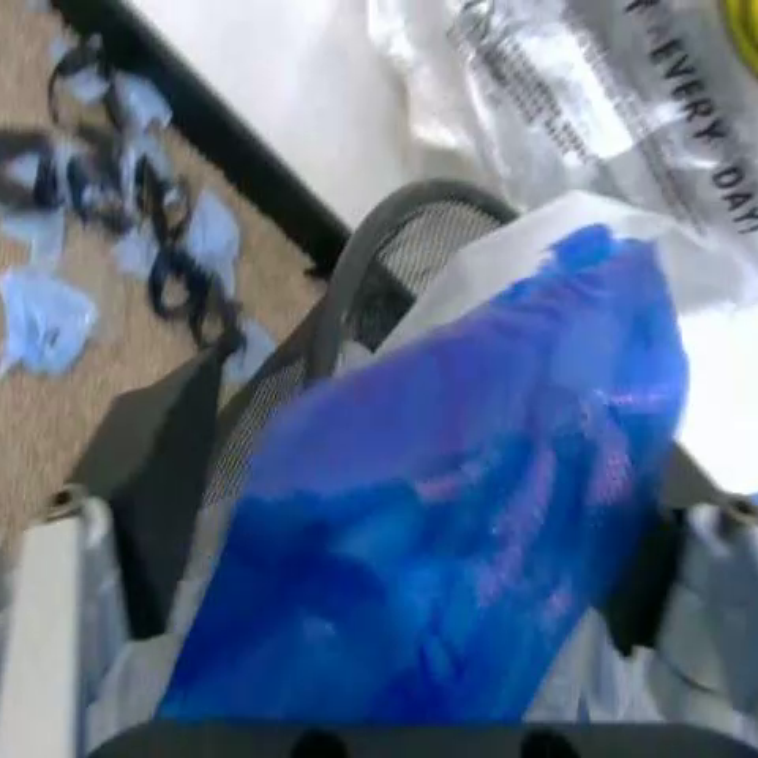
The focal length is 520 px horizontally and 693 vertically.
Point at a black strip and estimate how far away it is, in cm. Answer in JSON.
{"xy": [204, 119], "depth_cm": 44.9}
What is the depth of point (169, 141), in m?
0.45
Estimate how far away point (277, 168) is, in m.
0.47
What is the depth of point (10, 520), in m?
0.32
